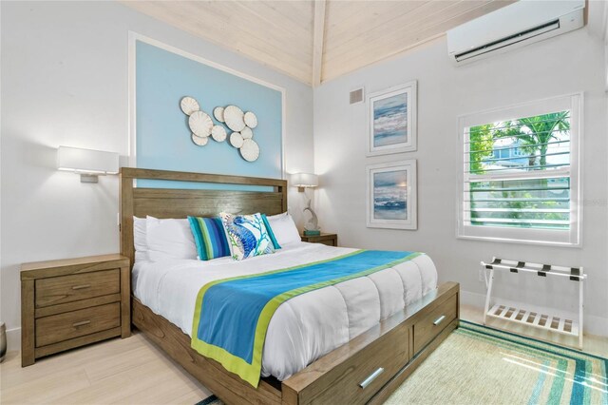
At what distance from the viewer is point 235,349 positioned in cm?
143

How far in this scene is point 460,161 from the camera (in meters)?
3.21

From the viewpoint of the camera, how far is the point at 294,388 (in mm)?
1164

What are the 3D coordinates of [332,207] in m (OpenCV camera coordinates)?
(0.41, 0.08, 4.43)

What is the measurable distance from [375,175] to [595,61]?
7.18 feet

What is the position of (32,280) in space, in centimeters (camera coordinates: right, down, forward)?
(-182, 53, 204)

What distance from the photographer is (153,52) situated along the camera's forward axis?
9.90ft

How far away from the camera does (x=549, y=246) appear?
2703 mm

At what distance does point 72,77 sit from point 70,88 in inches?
4.0

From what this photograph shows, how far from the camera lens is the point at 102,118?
2709 millimetres

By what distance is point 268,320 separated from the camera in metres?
1.33

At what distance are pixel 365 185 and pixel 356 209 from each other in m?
0.35

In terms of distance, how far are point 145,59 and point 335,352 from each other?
3.10 m

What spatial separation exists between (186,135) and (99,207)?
1.10 metres

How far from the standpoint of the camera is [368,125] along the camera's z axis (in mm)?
3980

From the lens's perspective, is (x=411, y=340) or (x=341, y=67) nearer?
(x=411, y=340)

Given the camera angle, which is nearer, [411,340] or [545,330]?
[411,340]

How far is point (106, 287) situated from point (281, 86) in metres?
3.17

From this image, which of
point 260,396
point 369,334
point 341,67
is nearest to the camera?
point 260,396

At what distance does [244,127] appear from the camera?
3.73 metres

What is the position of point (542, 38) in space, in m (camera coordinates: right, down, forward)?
(2.12, -1.45, 2.70)

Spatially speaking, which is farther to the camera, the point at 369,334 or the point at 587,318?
the point at 587,318

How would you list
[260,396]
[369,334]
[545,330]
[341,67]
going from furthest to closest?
[341,67]
[545,330]
[369,334]
[260,396]
